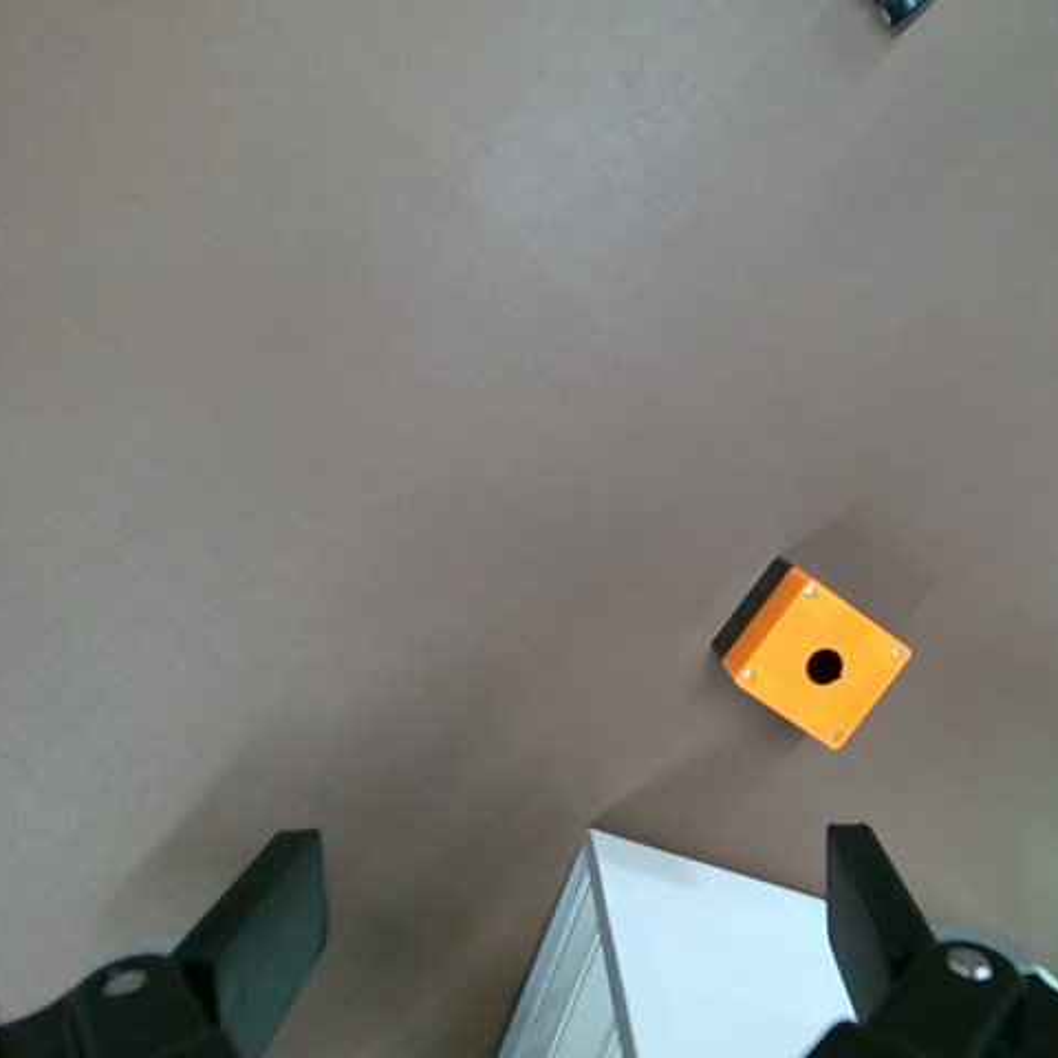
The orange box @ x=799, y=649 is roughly 10cm across.
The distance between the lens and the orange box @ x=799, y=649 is 47cm.
